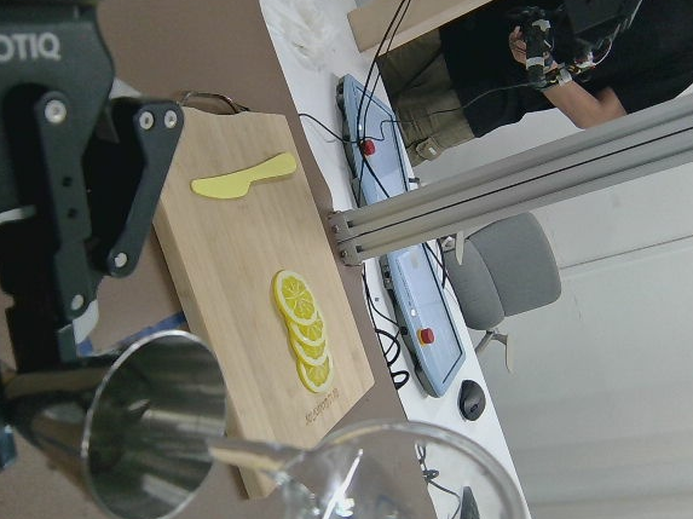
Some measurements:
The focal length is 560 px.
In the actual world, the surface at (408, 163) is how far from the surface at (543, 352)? A string stretched from the surface at (408, 163) to the surface at (543, 352) would measure 5.4ft.
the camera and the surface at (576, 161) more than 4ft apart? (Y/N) N
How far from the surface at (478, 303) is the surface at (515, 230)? The distance separating the surface at (515, 230) and the surface at (478, 303) is roughly 1.0ft.
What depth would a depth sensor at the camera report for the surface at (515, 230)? The camera sees the surface at (515, 230) at a depth of 6.9ft.
